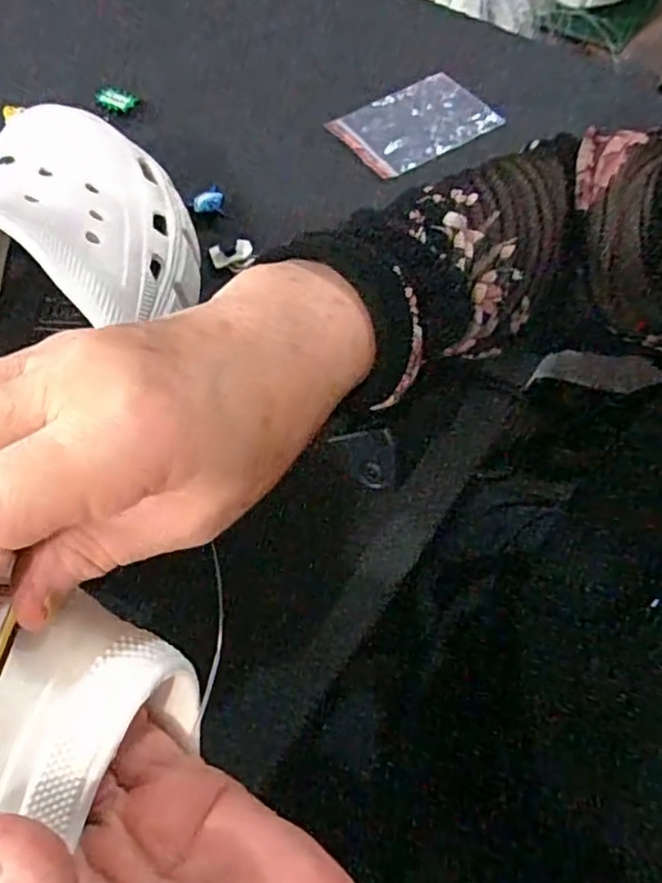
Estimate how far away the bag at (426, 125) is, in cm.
46.0
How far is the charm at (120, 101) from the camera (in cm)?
46.2
